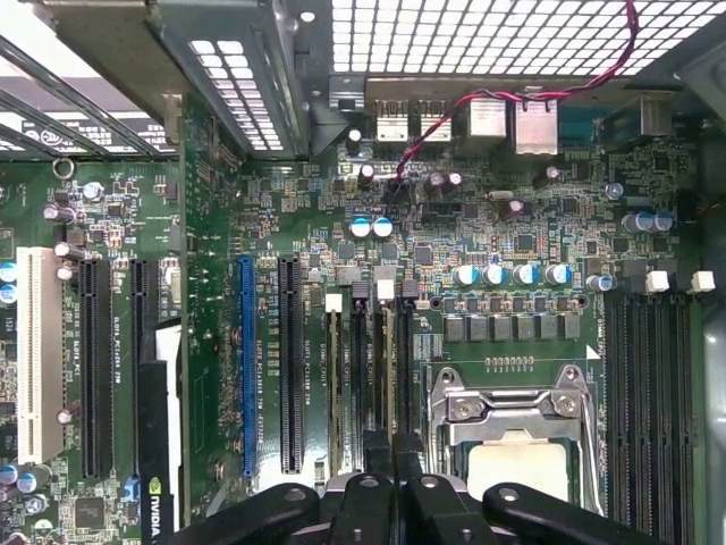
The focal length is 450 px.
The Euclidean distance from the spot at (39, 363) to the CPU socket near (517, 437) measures 198mm.
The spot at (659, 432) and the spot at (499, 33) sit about 179mm from each other.
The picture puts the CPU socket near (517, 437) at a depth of 193mm.
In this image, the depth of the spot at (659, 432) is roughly 197mm.
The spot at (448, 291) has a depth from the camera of 198mm.
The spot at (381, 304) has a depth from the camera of 188mm.
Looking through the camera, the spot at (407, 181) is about 180mm away.
